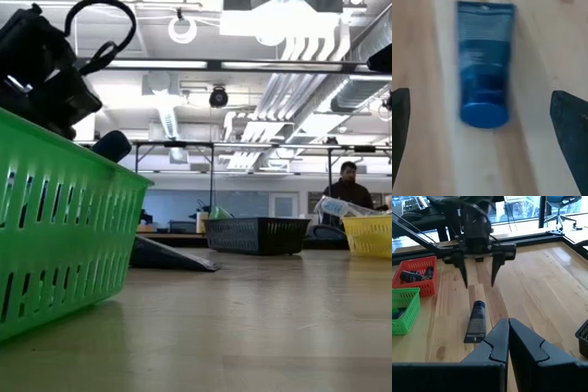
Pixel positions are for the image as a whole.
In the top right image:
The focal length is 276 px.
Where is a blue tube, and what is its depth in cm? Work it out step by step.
Pixel: (483, 65)
Edge pixels: (458, 64), (509, 66)
Size in pixels = √((509 − 458)² + (66 − 64)²) = 51 px
True size ≈ 3.1 cm
Distance from the camera = focal length × true size / size in pixels = 276 × 3.1 / 51 = 16.8 cm
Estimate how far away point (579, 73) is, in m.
0.185
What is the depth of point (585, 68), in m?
0.188
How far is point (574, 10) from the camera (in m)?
0.216
